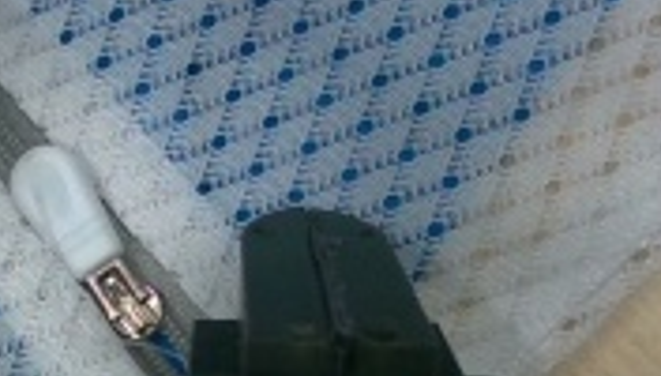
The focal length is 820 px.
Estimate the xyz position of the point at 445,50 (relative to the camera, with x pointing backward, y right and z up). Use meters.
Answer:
(-0.122, 0.016, 0.020)

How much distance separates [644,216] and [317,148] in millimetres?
45

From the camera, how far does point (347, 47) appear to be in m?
0.12

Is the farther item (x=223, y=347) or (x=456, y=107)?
(x=456, y=107)

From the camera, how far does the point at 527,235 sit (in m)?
0.12

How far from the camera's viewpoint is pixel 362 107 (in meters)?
0.12

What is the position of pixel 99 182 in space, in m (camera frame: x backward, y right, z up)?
(-0.117, -0.034, 0.001)

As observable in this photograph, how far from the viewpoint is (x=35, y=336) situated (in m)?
0.11

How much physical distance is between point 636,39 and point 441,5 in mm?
28

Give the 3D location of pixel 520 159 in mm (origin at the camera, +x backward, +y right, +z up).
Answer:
(-119, 26, 4)

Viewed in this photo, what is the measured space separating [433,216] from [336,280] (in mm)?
37

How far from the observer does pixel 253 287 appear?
81mm

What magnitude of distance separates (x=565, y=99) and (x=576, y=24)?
1.1 cm

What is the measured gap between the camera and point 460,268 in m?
0.12

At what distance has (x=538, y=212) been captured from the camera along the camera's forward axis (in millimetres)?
117

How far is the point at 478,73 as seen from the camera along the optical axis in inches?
4.77

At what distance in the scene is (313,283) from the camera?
82 mm

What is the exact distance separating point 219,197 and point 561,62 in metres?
0.05

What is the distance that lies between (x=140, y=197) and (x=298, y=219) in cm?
2.7
